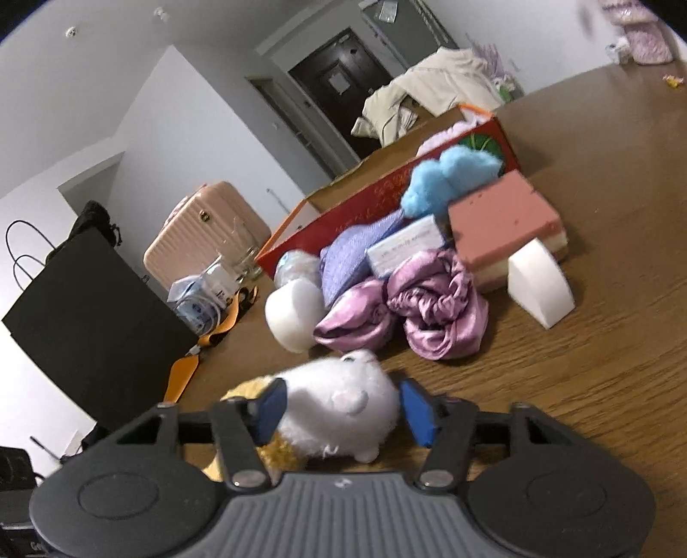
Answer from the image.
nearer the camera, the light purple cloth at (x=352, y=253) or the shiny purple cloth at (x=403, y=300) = The shiny purple cloth.
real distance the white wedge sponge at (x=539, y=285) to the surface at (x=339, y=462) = 0.145 meters.
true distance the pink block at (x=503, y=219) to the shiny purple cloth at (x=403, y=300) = 0.087 meters.
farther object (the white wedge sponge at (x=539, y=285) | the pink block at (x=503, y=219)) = The pink block.
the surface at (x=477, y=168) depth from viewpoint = 0.225 meters.
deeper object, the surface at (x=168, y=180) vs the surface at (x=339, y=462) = The surface at (x=168, y=180).
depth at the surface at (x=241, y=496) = 0.049 meters.
